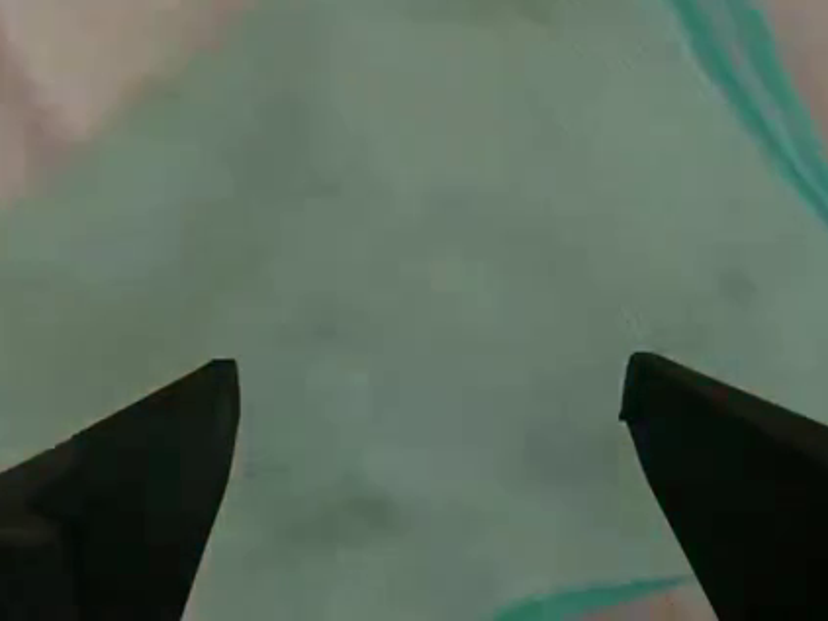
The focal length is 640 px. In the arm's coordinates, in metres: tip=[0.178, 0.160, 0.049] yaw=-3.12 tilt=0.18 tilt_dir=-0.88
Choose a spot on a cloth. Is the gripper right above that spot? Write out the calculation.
Cloth: pixel (408, 251)
Where the gripper would land: (437, 299)
Gap right in the picture ≈ -0.008 m
Gap up in the picture ≈ 0.012 m
Picture right, in the arm's axes = (cos(yaw), sin(yaw)) = (cos(-3.12), sin(-3.12)) = (-1.000, -0.022)
Picture up, in the arm's axes = (-sin(yaw), cos(yaw)) = (0.022, -1.000)
Move = gap right · picture right + gap up · picture up = -0.008 · (-1.000, -0.022) + 0.012 · (0.022, -1.000) = (0.008, -0.012) m
Target = tip + move = (0.178, 0.160) + (0.008, -0.012) = (0.186, 0.148) m
Distance to move = √(0.008² + (-0.012)²) = 0.014 m
Lined up (within 0.02 m)? 0.014 < 0.02, so yes
